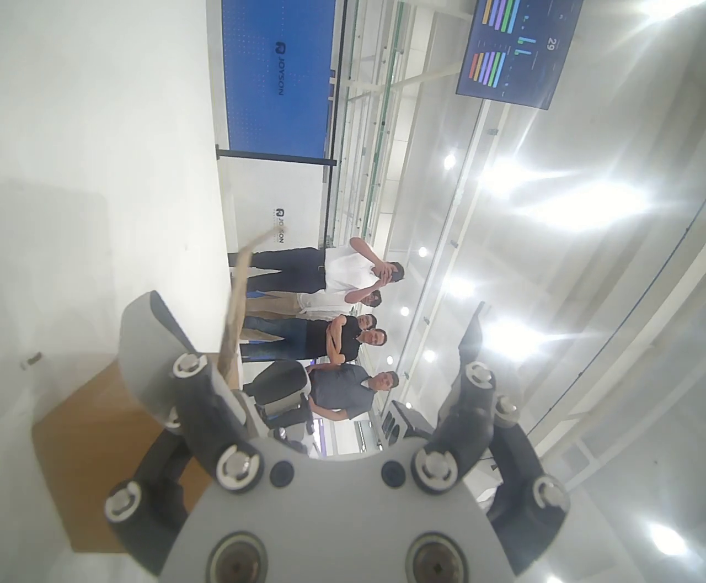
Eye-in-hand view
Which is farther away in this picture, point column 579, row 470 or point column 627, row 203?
Point column 579, row 470
